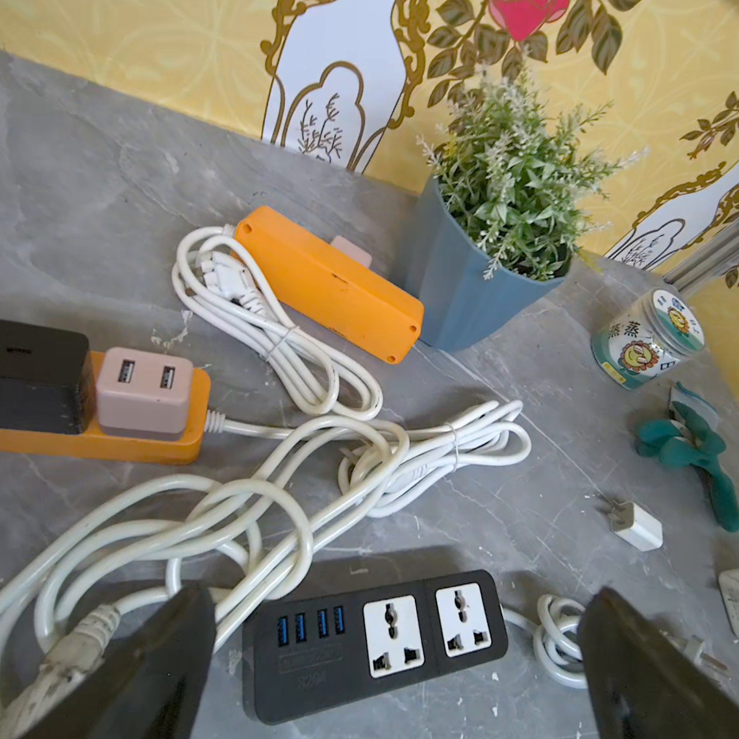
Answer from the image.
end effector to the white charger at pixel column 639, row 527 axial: 22.2 centimetres.
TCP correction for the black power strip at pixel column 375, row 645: Left by 0.9 centimetres and down by 15.4 centimetres.
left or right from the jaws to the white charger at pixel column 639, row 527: Right.
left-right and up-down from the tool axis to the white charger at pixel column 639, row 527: Right by 22.1 centimetres and down by 20.8 centimetres.
